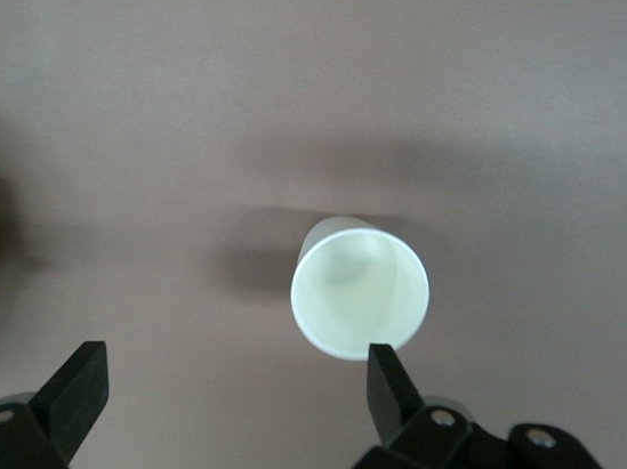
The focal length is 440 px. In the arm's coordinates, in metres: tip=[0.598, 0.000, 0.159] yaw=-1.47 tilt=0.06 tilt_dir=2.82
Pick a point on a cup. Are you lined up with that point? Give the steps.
Cup: pixel (351, 274)
Spot straight below the gripper: (257, 251)
Error right in the picture ~ 0.070 m
Error up in the picture ~ -0.018 m
Picture right, in the arm's axes = (cos(yaw), sin(yaw)) = (cos(-1.47), sin(-1.47)) = (0.101, -0.995)
Picture up, in the arm's axes = (-sin(yaw), cos(yaw)) = (0.995, 0.101)
Move = error right * picture right + error up * picture up = 0.070 * (0.101, -0.995) + (-0.018) * (0.995, 0.101) = (-0.011, -0.071) m
Target = tip + move = (0.598, 0.000) + (-0.011, -0.071) = (0.587, -0.071) m
Distance to move = sqrt((-0.011)**2 + (-0.071)**2) = 0.072 m
Lined up (within 0.02 m)? 0.072 >= 0.02, so no
